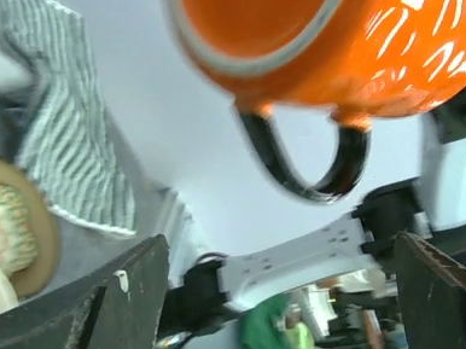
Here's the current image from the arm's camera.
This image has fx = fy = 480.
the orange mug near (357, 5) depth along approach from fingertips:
0.02 meters.
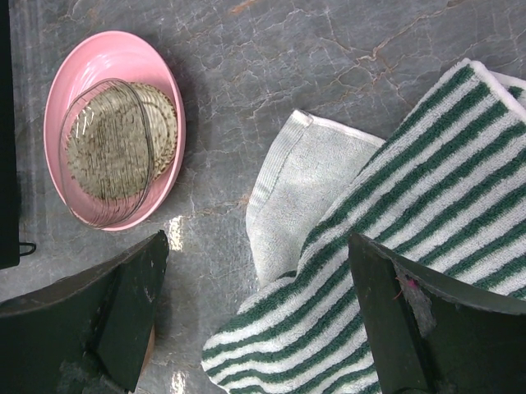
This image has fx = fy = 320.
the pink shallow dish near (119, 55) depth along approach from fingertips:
0.25 meters.
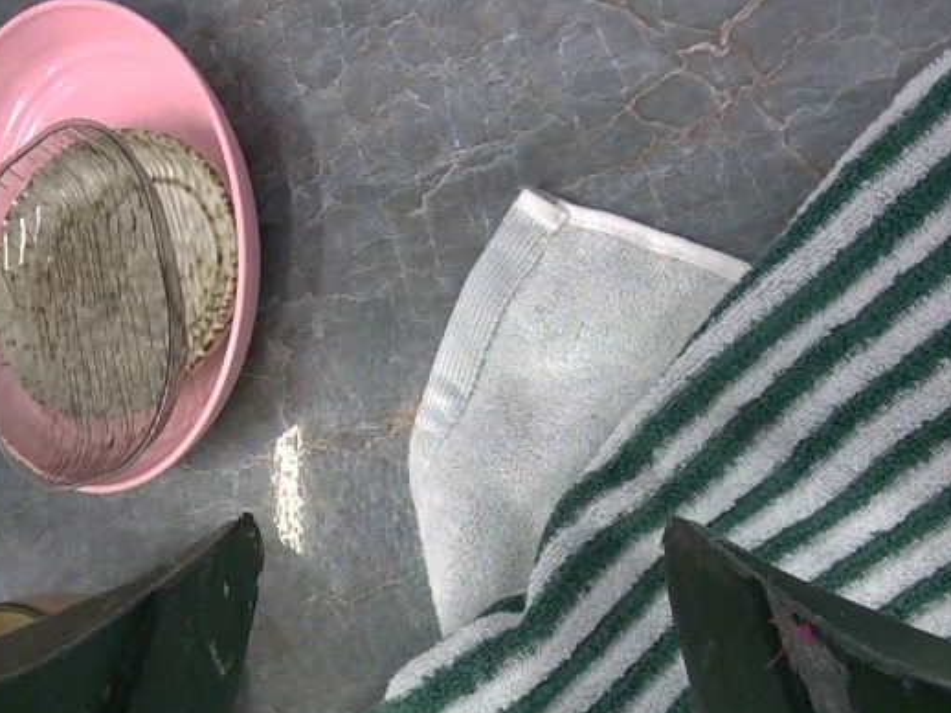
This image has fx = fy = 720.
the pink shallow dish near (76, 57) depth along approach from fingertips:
0.24 meters.
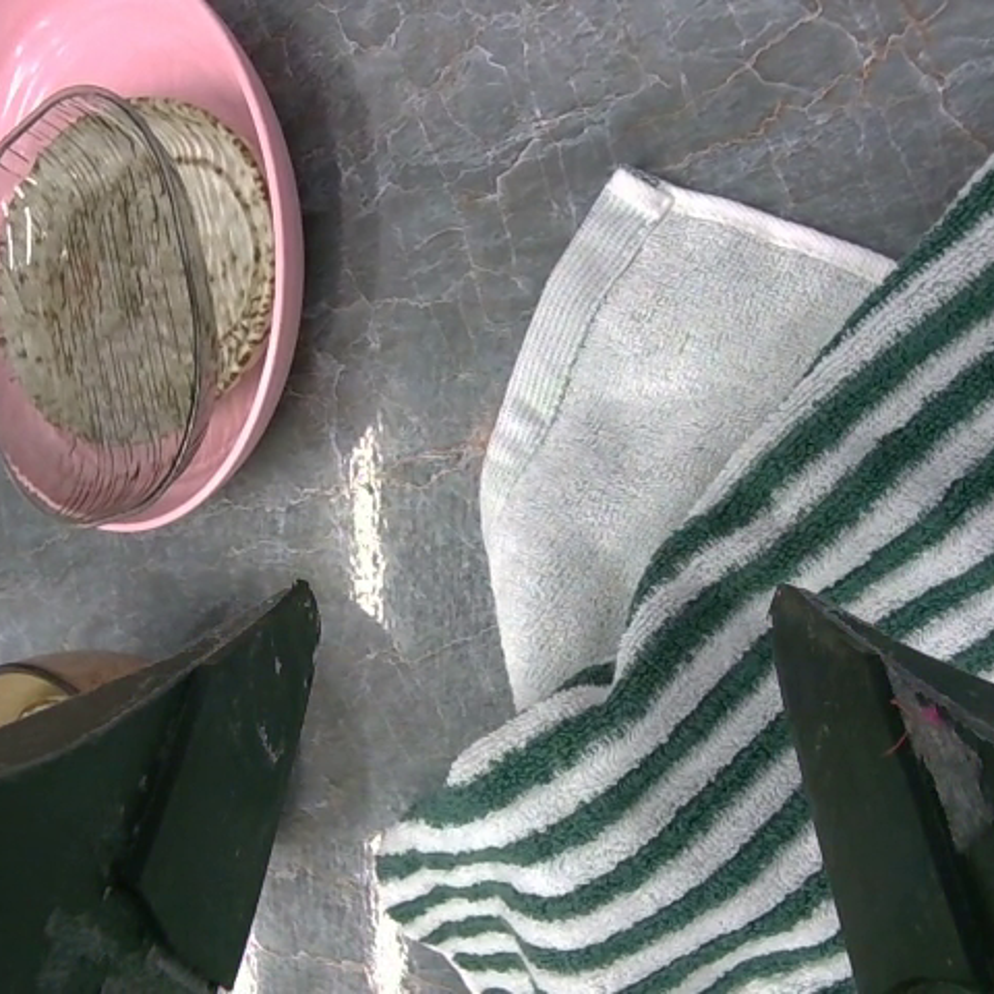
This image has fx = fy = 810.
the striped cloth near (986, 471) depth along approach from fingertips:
0.04 meters.
